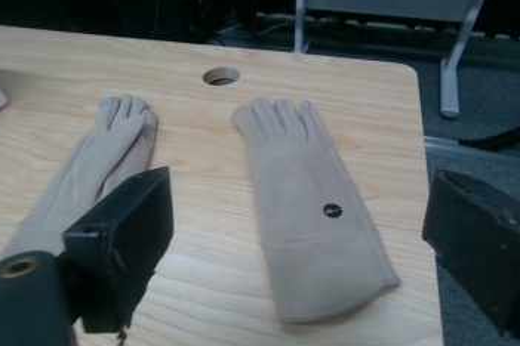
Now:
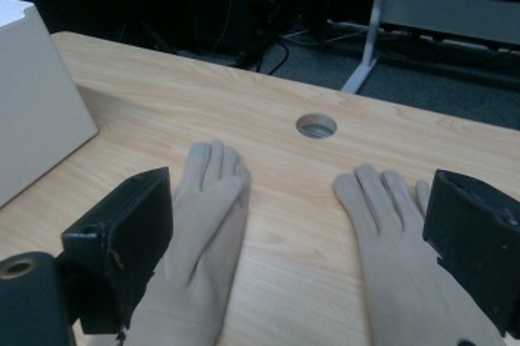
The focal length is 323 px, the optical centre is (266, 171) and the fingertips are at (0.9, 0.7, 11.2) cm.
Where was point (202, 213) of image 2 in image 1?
[107, 146]
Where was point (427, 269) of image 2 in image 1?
[302, 160]
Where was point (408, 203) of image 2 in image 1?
[292, 117]
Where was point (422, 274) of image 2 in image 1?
[298, 163]
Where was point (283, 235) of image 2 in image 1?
[186, 159]
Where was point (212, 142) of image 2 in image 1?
[121, 96]
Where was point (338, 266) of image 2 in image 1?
[233, 174]
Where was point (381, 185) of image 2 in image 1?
[271, 109]
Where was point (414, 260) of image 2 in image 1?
[292, 155]
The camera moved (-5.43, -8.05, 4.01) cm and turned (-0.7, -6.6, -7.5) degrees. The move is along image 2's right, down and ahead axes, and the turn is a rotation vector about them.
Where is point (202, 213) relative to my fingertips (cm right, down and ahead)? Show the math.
Match in image 1: (107, 146)
Lens distortion: small
Without the rotation = (107, 146) rotated by (0.7, 6.6, 7.5) degrees = (155, 126)
Parallax in y = 126 − 213 = -87 px
Pixels from centre = 126 − 171 = -45 px
Depth = (focal length × move down − pixels from centre × move ahead) ÷ parallax = (323 × (-8.05) − (-45) × 4.01) ÷ (-87) = (-2600.15 − (-180.45)) ÷ (-87) = -2419.7 ÷ (-87) = 27.8 cm
Right of the camera = (x − centre x) × depth ÷ focal length = (202 − 266) × 27.8 ÷ 323 = -5.5 cm
Down from the camera = (y − centre y) × depth ÷ focal length = (213 − 171) × 27.8 ÷ 323 = 3.6 cm
Offset = (right, down, depth) − fingertips = (-5.5, 3.6, 27.8) − (0.9, 0.7, 11.2) = (-6.4, 2.9, 16.6) cm
Between the fingers? no
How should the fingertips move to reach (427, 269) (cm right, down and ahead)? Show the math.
Match in image 1: (302, 160)
Lens distortion: small
Without the rotation = (302, 160) rotated by (0.7, 6.6, 7.5) degrees = (342, 163)
Parallax in y = 163 − 269 = -106 px
Pixels from centre = 163 − 171 = -8 px
Depth = (focal length × move down − pixels from centre × move ahead) ÷ parallax = (323 × (-8.05) − (-8) × 4.01) ÷ (-106) = (-2600.15 − (-32.08)) ÷ (-106) = -2568.07 ÷ (-106) = 24.2 cm
Right of the camera ≈ 12.2 cm
Down from the camera ≈ 7.5 cm
Offset = (right, down, depth) − fingertips = (12.2, 7.5, 24.2) − (0.9, 0.7, 11.2) = (11.3, 6.8, 13.0) cm
Between the fingers? no
